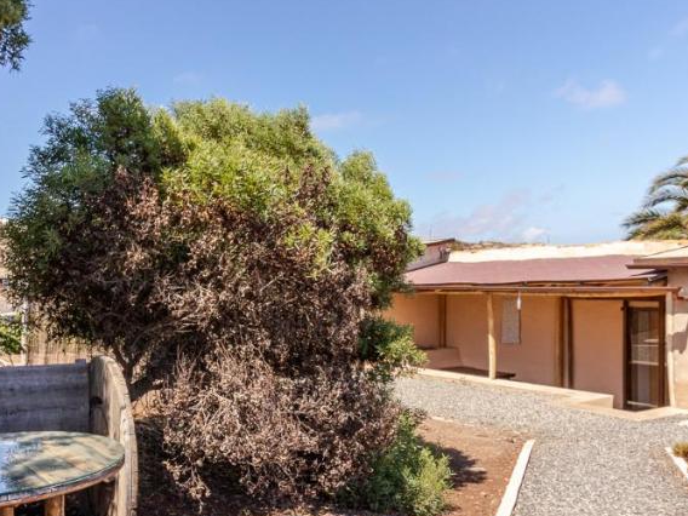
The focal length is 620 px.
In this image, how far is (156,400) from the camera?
16.9 feet

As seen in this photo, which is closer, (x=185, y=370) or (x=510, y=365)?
(x=185, y=370)

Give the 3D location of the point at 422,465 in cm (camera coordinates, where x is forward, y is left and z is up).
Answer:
(647, -76, -222)

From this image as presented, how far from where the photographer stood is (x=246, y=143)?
710 cm

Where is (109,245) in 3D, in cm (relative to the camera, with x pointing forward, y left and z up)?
(512, 206, 9)

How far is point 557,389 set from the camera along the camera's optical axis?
1445 centimetres

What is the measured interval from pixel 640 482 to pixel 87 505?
6150mm

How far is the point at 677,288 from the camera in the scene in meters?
12.8

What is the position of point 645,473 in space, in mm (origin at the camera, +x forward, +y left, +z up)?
(7868, -3570, -2673)

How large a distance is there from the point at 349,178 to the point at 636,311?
1076 centimetres

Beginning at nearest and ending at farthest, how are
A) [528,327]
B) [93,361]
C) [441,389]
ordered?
[93,361] < [441,389] < [528,327]

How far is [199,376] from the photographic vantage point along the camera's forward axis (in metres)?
5.22

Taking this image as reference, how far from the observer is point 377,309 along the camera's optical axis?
6996mm

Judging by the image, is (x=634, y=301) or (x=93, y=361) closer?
(x=93, y=361)

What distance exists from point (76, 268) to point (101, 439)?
84.1 inches

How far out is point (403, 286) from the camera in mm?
7628

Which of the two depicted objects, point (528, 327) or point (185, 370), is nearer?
point (185, 370)

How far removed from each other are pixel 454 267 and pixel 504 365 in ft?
11.7

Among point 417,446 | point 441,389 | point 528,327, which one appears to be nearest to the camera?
point 417,446

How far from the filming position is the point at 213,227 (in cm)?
525

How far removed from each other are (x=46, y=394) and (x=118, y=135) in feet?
8.59

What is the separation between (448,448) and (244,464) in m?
4.48

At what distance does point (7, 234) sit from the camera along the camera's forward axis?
5348mm
